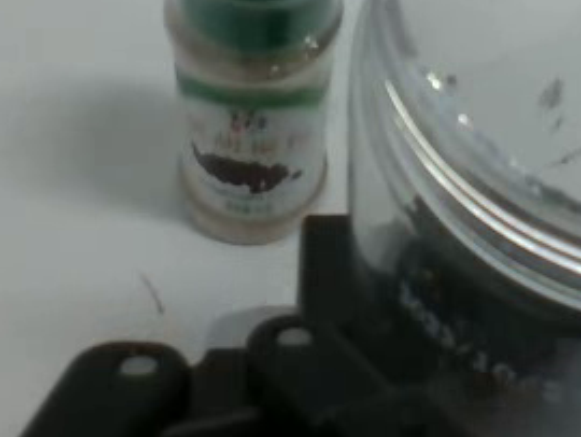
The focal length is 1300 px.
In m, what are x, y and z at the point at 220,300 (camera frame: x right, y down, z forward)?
(-0.017, 0.020, 0.321)

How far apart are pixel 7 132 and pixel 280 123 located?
9.5cm

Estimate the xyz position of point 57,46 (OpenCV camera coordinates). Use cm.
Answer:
(-6.4, -4.8, 35.9)

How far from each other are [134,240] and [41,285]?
25mm

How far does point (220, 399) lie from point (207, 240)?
185 millimetres

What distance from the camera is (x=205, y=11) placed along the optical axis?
25.3cm

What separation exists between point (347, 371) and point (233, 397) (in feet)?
0.05

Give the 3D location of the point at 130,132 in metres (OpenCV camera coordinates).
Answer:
(-0.042, -0.023, 0.345)

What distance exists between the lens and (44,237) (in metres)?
0.33

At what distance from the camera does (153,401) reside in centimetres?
13.4

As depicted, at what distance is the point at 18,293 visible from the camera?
322mm

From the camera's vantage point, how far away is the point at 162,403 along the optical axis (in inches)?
5.32

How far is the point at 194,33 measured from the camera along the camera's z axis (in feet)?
0.86

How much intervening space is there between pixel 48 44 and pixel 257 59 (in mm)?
116

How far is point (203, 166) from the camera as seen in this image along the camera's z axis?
30.6 centimetres

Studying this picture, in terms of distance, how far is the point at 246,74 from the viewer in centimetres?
26.6

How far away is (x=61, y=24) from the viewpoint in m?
0.36
